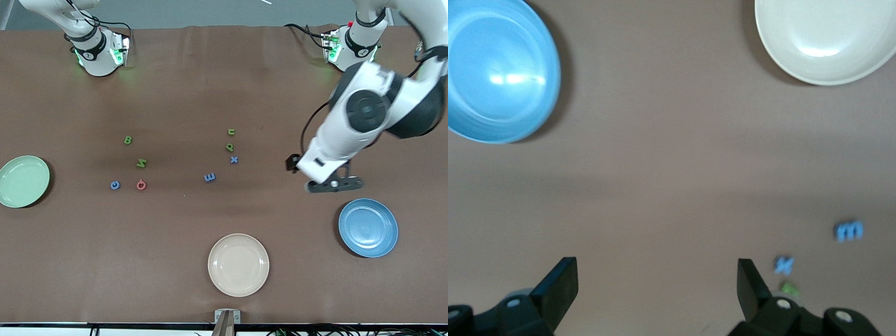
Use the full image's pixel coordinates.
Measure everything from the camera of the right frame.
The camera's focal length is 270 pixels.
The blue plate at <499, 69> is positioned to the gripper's left.
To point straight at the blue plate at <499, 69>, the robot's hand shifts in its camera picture up.
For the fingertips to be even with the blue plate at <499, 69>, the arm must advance 218 mm.
